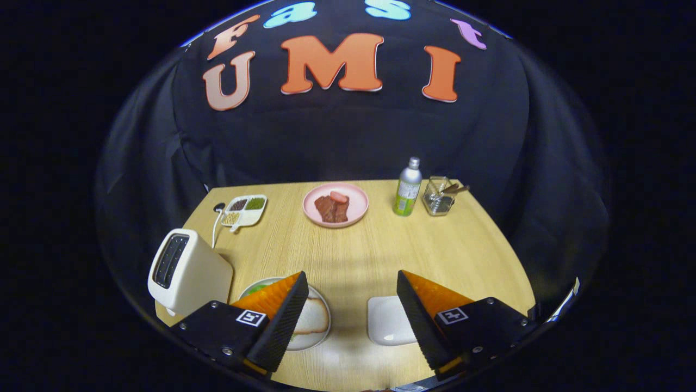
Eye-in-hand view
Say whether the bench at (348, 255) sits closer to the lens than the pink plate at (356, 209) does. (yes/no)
Yes
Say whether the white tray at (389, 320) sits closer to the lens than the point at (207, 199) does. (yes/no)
Yes
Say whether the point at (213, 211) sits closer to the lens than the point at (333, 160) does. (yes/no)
Yes
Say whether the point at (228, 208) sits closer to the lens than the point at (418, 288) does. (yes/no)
No
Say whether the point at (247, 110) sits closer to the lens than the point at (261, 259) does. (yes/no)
No
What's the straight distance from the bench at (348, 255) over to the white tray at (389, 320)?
7.9 inches
